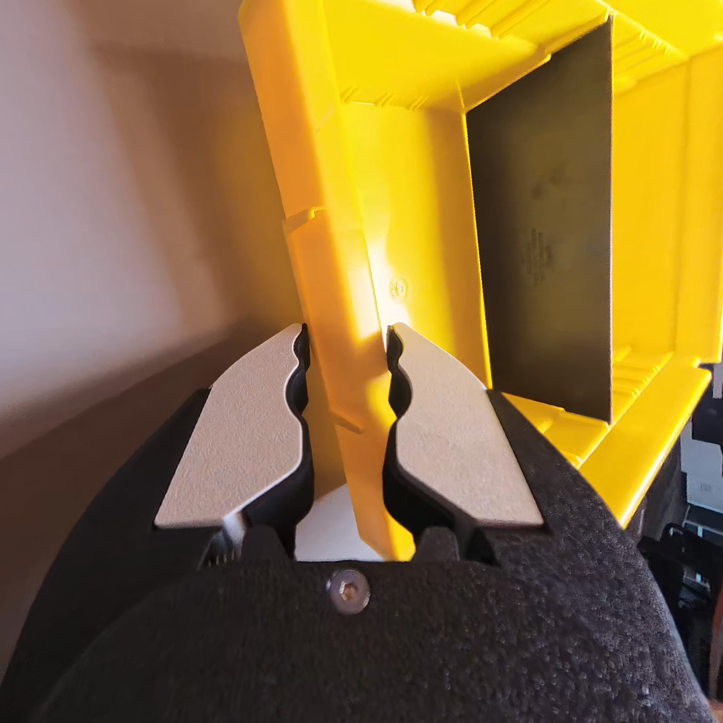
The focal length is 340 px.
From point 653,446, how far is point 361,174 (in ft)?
0.696

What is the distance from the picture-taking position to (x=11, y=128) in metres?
0.092

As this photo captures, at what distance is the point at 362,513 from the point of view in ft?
0.488

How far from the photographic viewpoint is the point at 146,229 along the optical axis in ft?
0.380

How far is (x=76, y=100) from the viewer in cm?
10.0

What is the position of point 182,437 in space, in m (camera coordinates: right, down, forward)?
(-0.042, 0.017, 0.078)

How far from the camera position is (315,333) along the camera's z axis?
0.126m

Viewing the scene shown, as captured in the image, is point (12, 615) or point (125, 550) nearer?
point (125, 550)

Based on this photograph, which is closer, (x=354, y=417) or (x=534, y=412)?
(x=354, y=417)

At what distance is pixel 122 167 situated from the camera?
0.359ft

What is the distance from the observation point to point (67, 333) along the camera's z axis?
106mm

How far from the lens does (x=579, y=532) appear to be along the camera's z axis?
0.207ft

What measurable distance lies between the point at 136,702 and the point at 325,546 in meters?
0.155

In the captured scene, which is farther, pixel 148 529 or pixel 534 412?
pixel 534 412

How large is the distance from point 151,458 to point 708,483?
258.03 inches

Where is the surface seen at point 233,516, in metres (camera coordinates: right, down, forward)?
(-0.024, 0.028, 0.063)

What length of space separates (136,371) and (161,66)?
10.6 cm

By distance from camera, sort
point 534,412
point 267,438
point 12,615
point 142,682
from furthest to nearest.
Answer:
point 534,412, point 12,615, point 267,438, point 142,682

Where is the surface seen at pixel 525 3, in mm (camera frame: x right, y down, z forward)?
(63, -139, 130)

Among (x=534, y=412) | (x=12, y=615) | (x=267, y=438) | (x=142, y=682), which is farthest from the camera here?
(x=534, y=412)

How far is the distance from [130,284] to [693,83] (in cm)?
35.9

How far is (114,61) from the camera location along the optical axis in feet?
0.343

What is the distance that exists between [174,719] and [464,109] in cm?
25.9
